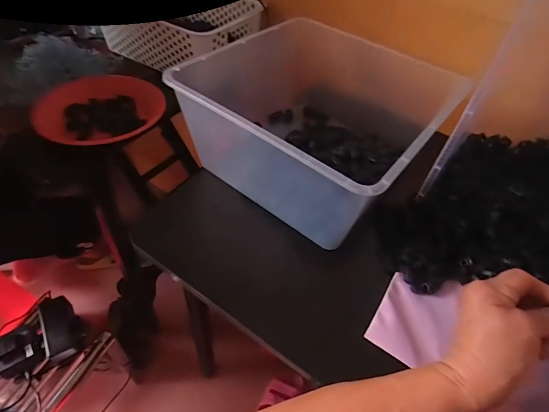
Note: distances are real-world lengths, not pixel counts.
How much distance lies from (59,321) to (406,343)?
2.315ft

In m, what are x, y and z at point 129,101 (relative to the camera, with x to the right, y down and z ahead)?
(-0.253, -0.182, 0.589)

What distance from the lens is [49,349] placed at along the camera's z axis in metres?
0.679

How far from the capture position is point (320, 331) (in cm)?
54.6

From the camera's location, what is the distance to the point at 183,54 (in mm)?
600

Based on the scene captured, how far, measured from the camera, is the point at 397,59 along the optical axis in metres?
0.519

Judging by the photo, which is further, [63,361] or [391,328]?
[63,361]

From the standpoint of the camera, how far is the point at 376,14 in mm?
629

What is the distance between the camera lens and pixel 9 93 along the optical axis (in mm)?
582

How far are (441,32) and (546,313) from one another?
456 mm

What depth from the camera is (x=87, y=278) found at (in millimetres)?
1178

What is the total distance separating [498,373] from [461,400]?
3.5 cm

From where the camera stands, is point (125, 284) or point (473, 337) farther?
point (125, 284)

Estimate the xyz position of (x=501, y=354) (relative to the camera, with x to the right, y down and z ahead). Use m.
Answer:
(0.175, 0.114, 0.261)

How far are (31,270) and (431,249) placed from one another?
1207mm

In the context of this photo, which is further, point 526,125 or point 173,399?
point 173,399

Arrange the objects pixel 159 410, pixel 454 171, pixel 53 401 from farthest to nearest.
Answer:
pixel 159 410 → pixel 53 401 → pixel 454 171

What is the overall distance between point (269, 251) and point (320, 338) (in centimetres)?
16.4

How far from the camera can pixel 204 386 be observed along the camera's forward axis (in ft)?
3.325

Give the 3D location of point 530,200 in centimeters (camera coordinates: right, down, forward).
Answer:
(31.7, -0.6, 42.0)

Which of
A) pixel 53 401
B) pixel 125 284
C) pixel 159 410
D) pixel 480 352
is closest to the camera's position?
pixel 480 352

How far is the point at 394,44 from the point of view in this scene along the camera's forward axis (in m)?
0.659

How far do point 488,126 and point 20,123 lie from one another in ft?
3.302
